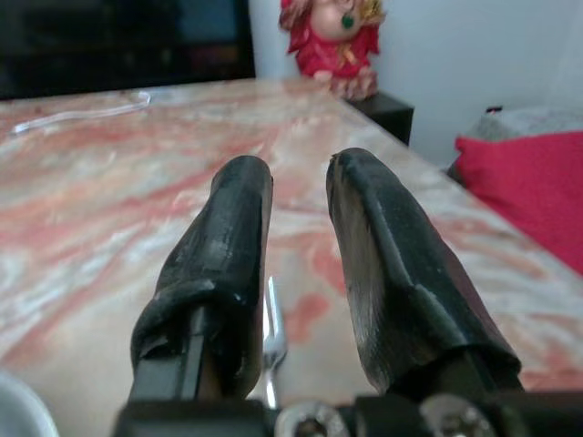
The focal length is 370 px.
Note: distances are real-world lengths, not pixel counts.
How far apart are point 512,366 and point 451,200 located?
0.29 meters

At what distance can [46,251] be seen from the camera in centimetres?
29.9

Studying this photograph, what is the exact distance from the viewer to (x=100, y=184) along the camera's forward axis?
0.41 metres

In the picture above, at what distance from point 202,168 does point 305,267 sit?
0.743 feet

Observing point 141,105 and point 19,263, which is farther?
point 141,105

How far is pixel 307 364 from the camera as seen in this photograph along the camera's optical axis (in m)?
0.19

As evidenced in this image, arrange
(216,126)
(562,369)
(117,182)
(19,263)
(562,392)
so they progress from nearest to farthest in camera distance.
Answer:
(562,392)
(562,369)
(19,263)
(117,182)
(216,126)

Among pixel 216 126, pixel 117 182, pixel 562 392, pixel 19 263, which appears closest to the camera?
pixel 562 392

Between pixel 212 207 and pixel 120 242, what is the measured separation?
26.5 centimetres

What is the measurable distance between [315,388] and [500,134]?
1.05 metres

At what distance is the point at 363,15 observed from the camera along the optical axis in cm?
102.4

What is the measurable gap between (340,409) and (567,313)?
22.4 centimetres

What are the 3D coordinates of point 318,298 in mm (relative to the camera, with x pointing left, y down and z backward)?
(-18, 54, -237)

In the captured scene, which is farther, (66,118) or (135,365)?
(66,118)

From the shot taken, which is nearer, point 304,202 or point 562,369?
point 562,369

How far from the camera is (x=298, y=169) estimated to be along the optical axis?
0.42 m

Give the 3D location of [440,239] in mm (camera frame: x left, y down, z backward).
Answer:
(-29, 5, -72)

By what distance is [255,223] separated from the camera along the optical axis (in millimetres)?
73

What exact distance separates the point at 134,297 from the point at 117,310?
1.4 cm

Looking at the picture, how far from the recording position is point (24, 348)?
21.6 centimetres

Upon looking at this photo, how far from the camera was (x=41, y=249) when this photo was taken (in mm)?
302

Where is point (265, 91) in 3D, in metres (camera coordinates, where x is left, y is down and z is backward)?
(0.056, -0.276, -0.832)

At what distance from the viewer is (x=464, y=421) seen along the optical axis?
0.198ft
